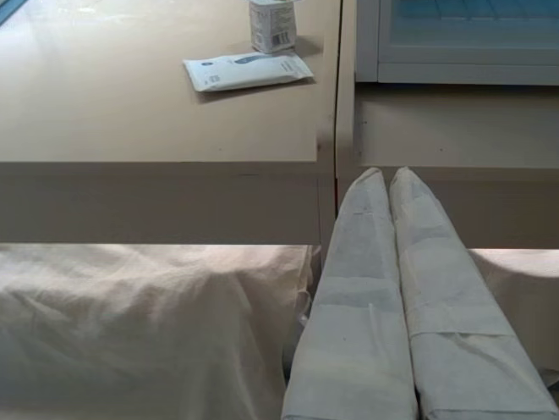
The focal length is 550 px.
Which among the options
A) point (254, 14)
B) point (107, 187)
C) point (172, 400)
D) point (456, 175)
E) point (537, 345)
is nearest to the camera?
point (456, 175)

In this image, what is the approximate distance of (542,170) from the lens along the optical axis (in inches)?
17.44

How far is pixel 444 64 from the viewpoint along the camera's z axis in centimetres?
52.1

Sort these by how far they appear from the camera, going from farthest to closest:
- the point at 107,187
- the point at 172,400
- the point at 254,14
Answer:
the point at 172,400 > the point at 254,14 > the point at 107,187

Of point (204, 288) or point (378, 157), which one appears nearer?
point (378, 157)

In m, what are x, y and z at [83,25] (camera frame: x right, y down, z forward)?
(-0.249, -0.235, 0.744)

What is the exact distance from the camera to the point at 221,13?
75.8 cm

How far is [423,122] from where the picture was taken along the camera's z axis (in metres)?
0.51

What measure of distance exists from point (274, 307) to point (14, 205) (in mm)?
365

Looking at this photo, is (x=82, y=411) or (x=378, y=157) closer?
(x=378, y=157)

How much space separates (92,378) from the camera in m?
0.83

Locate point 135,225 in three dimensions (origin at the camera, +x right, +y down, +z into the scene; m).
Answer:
(-0.132, 0.015, 0.534)

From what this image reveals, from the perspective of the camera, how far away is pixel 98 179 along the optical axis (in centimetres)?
50.3

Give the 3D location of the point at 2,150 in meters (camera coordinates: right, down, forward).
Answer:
(-0.241, -0.052, 0.516)

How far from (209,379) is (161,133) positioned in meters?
0.41

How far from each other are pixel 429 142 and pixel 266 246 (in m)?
0.36

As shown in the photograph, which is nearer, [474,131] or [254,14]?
[474,131]

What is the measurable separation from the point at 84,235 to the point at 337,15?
37.3 cm

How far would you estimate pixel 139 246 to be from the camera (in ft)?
2.77

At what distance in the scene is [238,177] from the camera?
48.5cm

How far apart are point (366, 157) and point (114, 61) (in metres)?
0.34

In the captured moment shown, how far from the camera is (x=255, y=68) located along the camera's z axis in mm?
593

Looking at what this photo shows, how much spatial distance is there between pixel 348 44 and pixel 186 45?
0.20 meters
